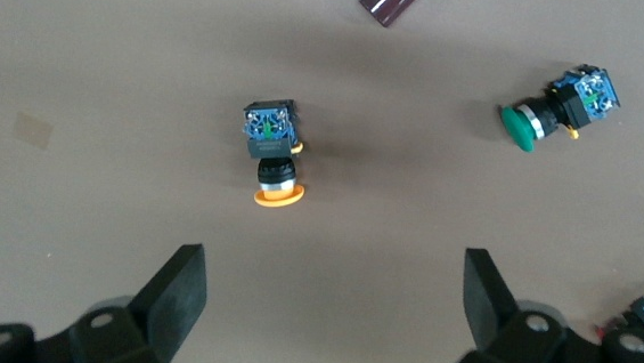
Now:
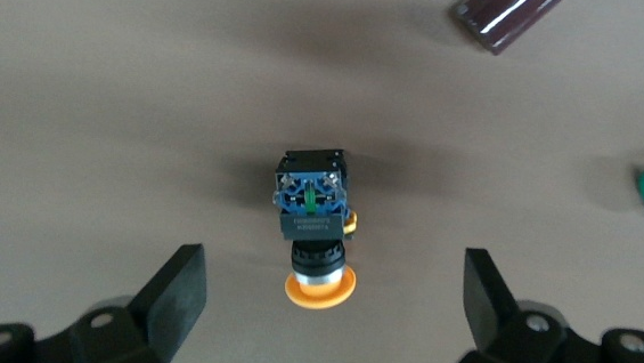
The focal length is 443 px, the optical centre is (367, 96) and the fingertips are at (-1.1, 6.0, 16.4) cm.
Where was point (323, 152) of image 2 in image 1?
[278, 100]
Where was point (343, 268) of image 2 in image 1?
[294, 182]
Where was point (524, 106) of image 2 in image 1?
[414, 64]
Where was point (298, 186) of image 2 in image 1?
[258, 120]
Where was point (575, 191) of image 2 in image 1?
[457, 125]
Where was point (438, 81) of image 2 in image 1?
[353, 49]
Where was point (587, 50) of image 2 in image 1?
[453, 24]
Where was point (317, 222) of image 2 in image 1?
[272, 144]
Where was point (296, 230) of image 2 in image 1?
[259, 150]
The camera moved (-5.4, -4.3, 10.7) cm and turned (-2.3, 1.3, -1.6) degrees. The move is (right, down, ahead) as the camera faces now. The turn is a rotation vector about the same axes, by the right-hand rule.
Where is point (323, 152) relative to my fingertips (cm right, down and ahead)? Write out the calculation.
In image 1: (278, 100)
Lens distortion: small
Corrected for the turn = (278, 100) rotated by (2.3, -1.3, 1.6) degrees = (268, 80)
Disparity in y = 80 − 152 = -72 px
Pixels from centre = 80 − 96 = -16 px
Depth = (focal length × move down − pixels from centre × move ahead) / disparity = (443 × (-4.3) − (-16) × 10.7) / (-72) = (-1904.9 − (-171.2)) / (-72) = -1733.7 / (-72) = 24.1 cm
Right of the camera = (x − centre x) × depth / focal length = (323 − 367) × 24.1 / 443 = -2.4 cm
Down from the camera = (y − centre y) × depth / focal length = (152 − 96) × 24.1 / 443 = 3.0 cm
From the fingertips = (right, down, depth) − fingertips = (-2.4, 3.0, 24.1) − (-1.1, 6.0, 16.4) = (-1.3, -3.0, 7.7) cm
Between the fingers? no
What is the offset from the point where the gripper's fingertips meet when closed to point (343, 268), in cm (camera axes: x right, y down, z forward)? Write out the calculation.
In image 1: (294, 182)
Lens distortion: small
Corrected for the turn = (294, 182) rotated by (2.3, -1.3, 1.6) degrees = (282, 162)
Disparity in y = 162 − 268 = -106 px
Pixels from centre = 162 − 96 = 66 px
Depth = (focal length × move down − pixels from centre × move ahead) / disparity = (443 × (-4.3) − 66 × 10.7) / (-106) = (-1904.9 − 706.2) / (-106) = -2611.1 / (-106) = 24.6 cm
Right of the camera = (x − centre x) × depth / focal length = (343 − 367) × 24.6 / 443 = -1.3 cm
Down from the camera = (y − centre y) × depth / focal length = (268 − 96) × 24.6 / 443 = 9.6 cm
From the fingertips = (right, down, depth) − fingertips = (-1.3, 9.6, 24.6) − (-1.1, 6.0, 16.4) = (-0.2, 3.6, 8.2) cm
Between the fingers? no
